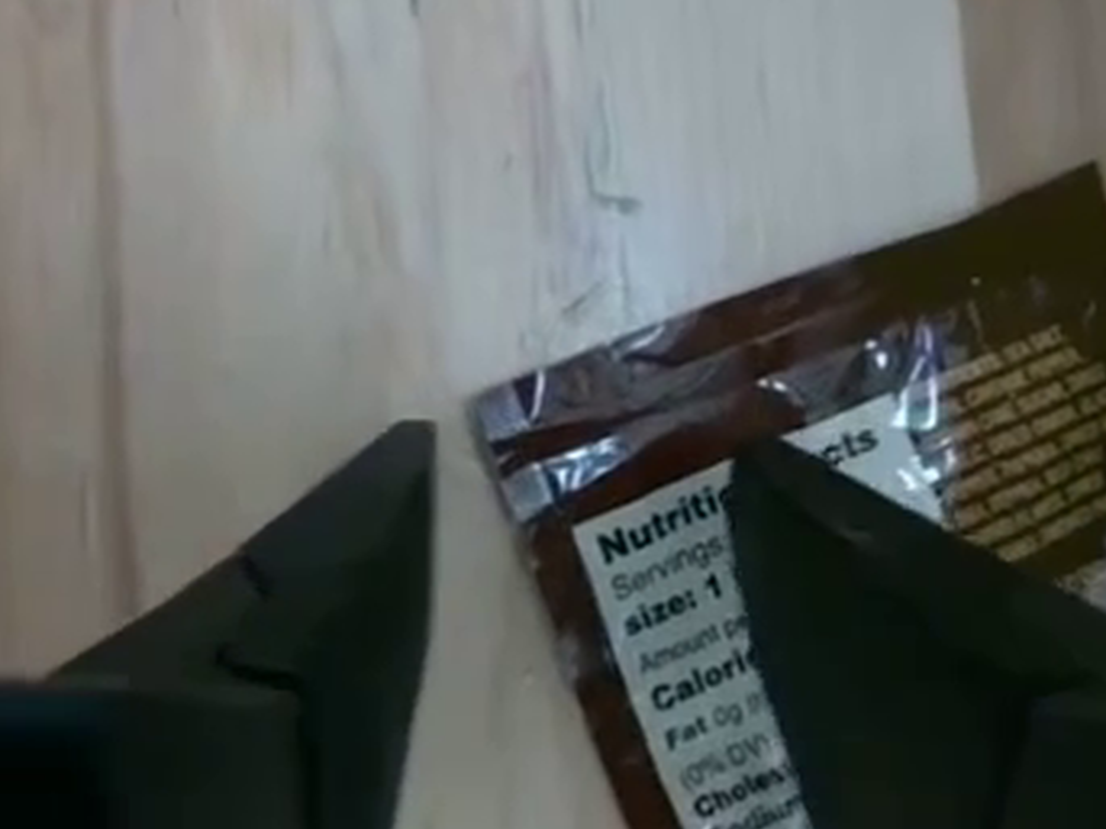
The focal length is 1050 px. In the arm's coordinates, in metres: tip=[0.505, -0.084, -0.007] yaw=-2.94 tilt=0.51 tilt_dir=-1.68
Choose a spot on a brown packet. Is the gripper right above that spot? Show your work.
Brown packet: pixel (946, 359)
Where the gripper would land: (591, 473)
Gap right in the picture: about 0.039 m
Gap up in the picture: about 0.012 m
Picture right, in the arm's axes = (cos(yaw), sin(yaw)) = (cos(-2.94), sin(-2.94)) = (-0.980, -0.200)
Picture up, in the arm's axes = (-sin(yaw), cos(yaw)) = (0.200, -0.980)
Move = gap right * picture right + gap up * picture up = 0.039 * (-0.980, -0.200) + 0.012 * (0.200, -0.980) = (-0.036, -0.020) m
Target = tip + move = (0.505, -0.084) + (-0.036, -0.020) = (0.469, -0.104) m
Length of the move = sqrt((-0.036)^2 + (-0.020)^2) = 0.041 m
Lined up (within 0.02 m)? 0.041 >= 0.02, so no
